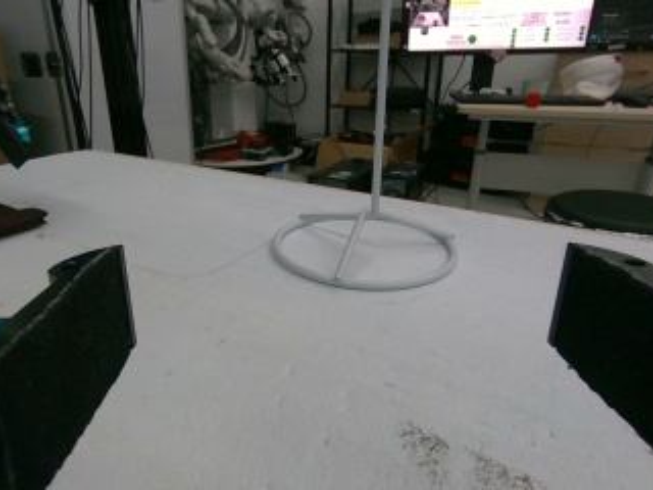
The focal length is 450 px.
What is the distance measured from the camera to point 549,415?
0.618 feet

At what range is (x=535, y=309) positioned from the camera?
267 millimetres

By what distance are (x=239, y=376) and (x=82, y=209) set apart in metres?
0.301

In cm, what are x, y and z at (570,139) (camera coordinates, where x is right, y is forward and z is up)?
(120.2, 227.5, 52.1)

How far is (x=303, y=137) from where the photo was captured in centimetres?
385.1

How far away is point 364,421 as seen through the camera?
18.0 centimetres

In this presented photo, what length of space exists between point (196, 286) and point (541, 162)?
5.954 ft

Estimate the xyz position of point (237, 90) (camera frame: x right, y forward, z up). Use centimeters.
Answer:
(-67.1, 329.4, 116.2)

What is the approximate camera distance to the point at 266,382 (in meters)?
0.198

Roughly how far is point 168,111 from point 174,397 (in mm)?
2611

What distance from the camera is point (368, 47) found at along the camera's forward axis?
3105mm

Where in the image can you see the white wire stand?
(364,250)

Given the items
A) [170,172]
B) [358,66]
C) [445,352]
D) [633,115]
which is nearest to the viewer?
[445,352]

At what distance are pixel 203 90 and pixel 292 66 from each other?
71.4 centimetres

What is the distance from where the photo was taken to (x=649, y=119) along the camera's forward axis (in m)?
1.247

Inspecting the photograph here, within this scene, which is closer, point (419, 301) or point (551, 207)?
point (419, 301)

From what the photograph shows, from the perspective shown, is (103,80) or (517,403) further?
(103,80)

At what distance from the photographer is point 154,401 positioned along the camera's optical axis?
0.603 feet
